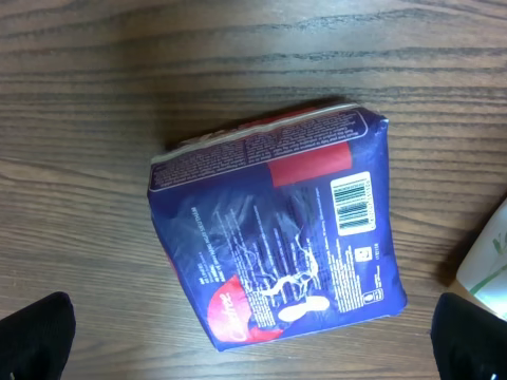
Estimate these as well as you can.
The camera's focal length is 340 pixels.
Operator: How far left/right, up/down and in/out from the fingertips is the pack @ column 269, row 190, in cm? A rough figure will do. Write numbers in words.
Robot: one centimetre right; zero centimetres up; seven centimetres forward
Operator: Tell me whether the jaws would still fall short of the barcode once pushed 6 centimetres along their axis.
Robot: yes
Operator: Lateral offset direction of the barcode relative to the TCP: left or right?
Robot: right
